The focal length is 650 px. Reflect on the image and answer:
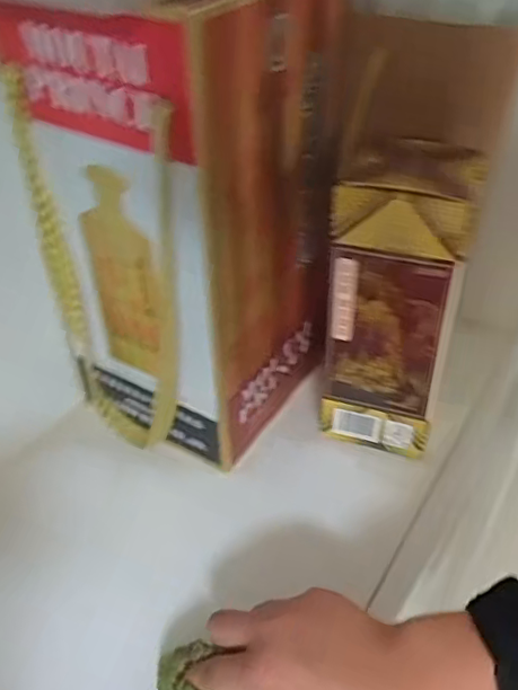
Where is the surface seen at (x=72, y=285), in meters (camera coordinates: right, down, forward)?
(-0.129, -0.041, 0.457)

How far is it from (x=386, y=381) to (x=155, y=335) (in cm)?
16.8

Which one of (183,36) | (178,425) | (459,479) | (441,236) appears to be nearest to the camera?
(183,36)

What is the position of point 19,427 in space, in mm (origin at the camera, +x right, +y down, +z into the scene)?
(-181, 63, 501)

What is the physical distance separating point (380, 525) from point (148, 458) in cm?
18.1

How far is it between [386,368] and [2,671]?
317mm

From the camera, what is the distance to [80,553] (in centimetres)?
46.7

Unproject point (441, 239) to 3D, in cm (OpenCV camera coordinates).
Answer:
(11.0, -6.4, 39.1)

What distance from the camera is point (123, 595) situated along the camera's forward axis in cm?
45.0

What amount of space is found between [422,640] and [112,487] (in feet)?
0.821

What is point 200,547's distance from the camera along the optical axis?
18.51 inches

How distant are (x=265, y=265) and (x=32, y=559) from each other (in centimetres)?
26.1

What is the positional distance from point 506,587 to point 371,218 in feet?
0.725

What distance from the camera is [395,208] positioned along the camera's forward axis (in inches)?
15.21

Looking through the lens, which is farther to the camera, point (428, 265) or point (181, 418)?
point (181, 418)

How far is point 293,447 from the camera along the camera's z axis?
52.4 cm

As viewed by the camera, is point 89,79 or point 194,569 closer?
point 89,79

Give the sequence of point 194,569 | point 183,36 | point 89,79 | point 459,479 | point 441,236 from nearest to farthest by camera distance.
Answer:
point 183,36
point 89,79
point 441,236
point 194,569
point 459,479

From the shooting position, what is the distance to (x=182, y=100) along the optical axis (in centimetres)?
33.0

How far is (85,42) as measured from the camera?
338 millimetres

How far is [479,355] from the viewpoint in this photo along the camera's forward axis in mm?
728

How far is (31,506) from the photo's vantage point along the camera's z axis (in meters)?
0.480

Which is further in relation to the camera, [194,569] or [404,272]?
[194,569]
